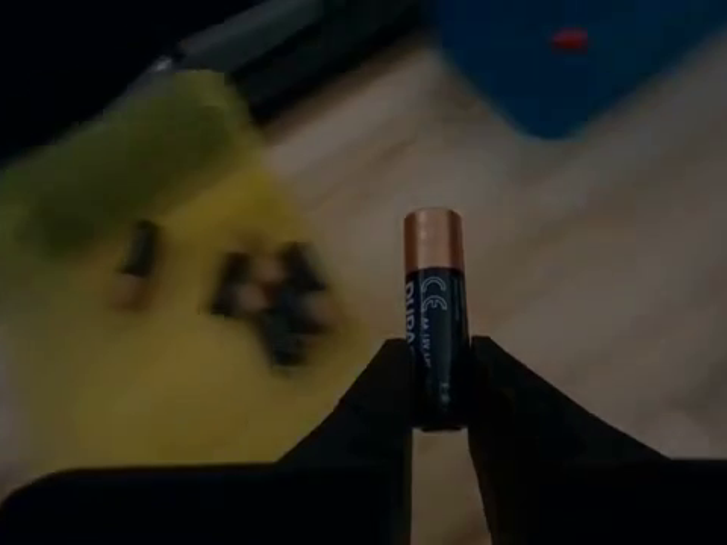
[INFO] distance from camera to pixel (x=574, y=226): 24.2 centimeters
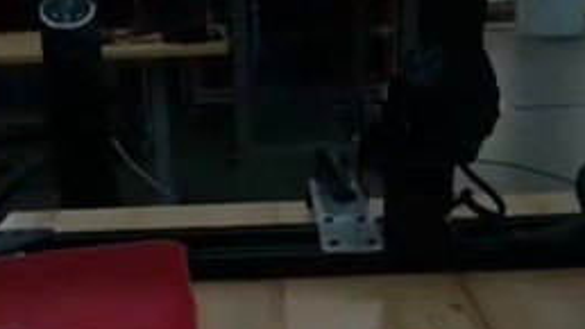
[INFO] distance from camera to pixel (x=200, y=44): 267.0 centimeters
